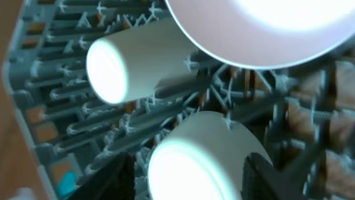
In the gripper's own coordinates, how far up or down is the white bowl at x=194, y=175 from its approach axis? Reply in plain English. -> You need 104 millimetres down.
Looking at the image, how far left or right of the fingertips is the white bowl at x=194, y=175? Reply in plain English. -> Looks like 5 millimetres to the right.
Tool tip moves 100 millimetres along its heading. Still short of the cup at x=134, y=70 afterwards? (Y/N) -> Y
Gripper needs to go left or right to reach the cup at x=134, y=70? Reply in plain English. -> For the cup at x=134, y=70, it's left.
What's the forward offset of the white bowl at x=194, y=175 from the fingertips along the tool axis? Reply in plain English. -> Approx. 97 millimetres.
